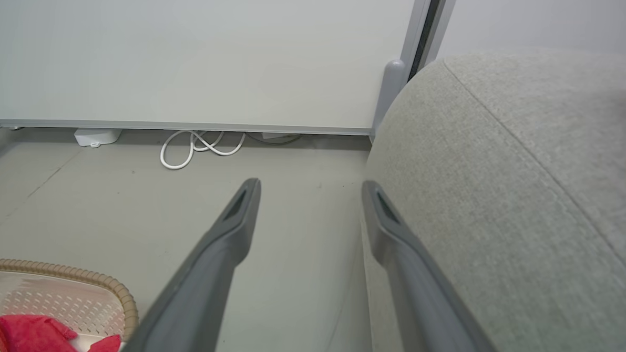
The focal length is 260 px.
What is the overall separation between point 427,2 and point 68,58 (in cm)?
69.5

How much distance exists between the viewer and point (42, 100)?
1.787 feet

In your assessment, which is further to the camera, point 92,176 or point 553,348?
point 92,176

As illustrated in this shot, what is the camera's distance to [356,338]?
14.06 inches

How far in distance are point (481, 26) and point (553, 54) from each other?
1.118 feet

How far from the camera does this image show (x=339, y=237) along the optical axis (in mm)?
481

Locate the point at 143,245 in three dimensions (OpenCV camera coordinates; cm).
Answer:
(-29.9, 12.2, 44.8)

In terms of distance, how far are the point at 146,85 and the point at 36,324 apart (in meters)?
0.442

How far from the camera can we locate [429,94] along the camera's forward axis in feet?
0.734

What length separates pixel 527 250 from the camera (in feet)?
0.342

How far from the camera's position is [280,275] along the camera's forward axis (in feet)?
1.384

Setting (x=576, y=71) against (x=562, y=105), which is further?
(x=576, y=71)

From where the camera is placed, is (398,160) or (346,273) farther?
(346,273)

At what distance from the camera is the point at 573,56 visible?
195 mm

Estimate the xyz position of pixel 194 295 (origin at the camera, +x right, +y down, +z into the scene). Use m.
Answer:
(-0.028, 0.029, 0.061)

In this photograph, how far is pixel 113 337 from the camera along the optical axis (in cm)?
31.6

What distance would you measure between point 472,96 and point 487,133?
0.044 m
